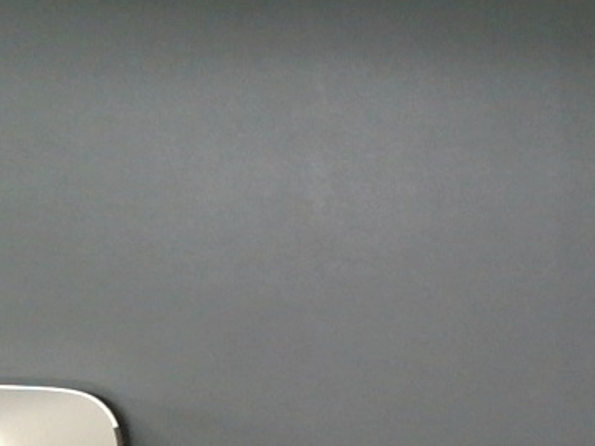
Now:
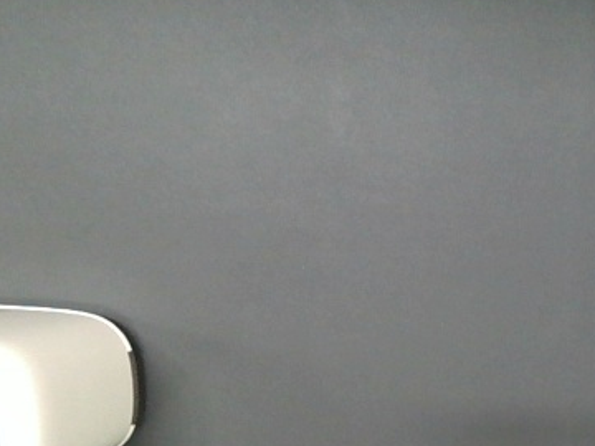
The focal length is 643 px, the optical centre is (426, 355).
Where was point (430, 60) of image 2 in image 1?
[406, 135]
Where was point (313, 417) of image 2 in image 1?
out of view
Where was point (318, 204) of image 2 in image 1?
[300, 276]
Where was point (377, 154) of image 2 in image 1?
[357, 226]
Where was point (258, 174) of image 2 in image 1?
[242, 249]
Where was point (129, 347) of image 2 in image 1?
[115, 423]
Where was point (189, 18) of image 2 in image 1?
[173, 105]
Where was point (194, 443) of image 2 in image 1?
out of view
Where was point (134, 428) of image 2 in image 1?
out of view
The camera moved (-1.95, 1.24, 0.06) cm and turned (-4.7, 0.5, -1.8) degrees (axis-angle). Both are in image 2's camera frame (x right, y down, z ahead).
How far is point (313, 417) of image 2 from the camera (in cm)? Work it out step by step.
In image 1: out of view, so can't triangulate
Estimated depth: about 60.2 cm
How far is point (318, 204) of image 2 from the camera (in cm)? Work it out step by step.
In image 1: (300, 276)
Lens distortion: small
With the camera's turn undone = (300, 276) rotated by (4.7, -0.5, 1.8) degrees = (296, 218)
Shift in x = 296 - 318 = -22 px
Pixels from centre = 296 - 426 = -130 px
Depth = (focal length * move right - pixels from centre * move ahead) / shift = (643 * (-1.95) - (-130) * 0.06) / (-22) = (-1253.85 - (-7.8)) / (-22) = -1246.05 / (-22) = 56.6 cm
